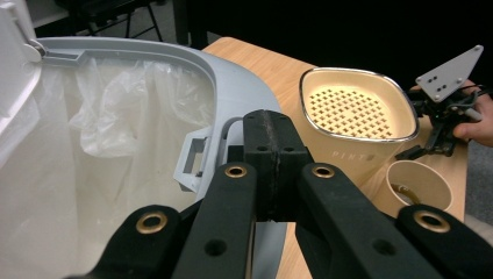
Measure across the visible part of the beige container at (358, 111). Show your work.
Actual size ≈ 15.9 cm
Edge pixels: (308, 70), (389, 157)
Apparent size = √((389 - 308)² + (157 - 70)²) = 119 px
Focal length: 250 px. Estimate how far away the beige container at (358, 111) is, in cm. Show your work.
Depth = focal length · actual size / apparent size = 250 · 15.9 / 119 = 33.4 cm
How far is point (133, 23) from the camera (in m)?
2.058
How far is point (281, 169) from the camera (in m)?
0.084
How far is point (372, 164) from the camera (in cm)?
32.3
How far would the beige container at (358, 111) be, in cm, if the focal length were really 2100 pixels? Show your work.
Depth = focal length · actual size / apparent size = 2100 · 15.9 / 119 = 280.6 cm
